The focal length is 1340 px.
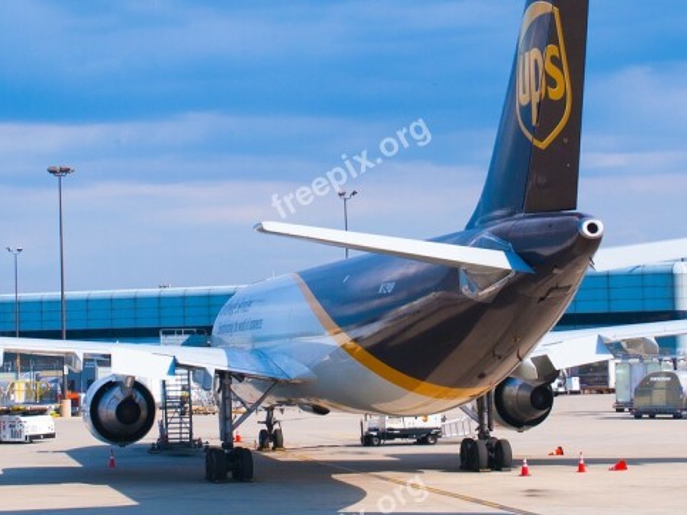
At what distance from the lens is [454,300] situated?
71.3 ft

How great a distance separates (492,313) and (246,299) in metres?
16.0

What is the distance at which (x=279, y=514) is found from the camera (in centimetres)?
2207

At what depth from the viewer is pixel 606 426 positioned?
48.5m

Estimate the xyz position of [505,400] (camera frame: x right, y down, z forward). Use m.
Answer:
(3.65, 3.22, 30.26)

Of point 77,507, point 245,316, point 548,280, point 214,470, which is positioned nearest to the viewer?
point 548,280

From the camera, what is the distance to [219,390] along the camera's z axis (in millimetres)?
29734

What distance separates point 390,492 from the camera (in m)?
25.3

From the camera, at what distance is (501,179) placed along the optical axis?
2237 cm

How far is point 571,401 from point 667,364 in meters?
5.72

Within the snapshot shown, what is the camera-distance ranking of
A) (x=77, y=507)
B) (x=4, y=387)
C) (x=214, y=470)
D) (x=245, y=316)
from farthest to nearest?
(x=4, y=387), (x=245, y=316), (x=214, y=470), (x=77, y=507)

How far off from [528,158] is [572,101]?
1240 mm

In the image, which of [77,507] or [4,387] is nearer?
[77,507]

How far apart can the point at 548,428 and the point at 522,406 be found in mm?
16834

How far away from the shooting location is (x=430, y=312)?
2237cm

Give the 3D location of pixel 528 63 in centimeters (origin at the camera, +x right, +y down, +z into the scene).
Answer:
(301, -316, 2174)

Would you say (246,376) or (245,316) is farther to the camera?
(245,316)

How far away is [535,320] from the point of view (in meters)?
21.2

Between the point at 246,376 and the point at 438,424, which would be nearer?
the point at 246,376

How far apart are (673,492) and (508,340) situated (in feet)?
16.0

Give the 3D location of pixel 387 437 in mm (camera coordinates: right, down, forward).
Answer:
(1307, 5311, 39865)

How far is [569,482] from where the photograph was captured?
85.9 ft

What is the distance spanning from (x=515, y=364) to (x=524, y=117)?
4210 millimetres
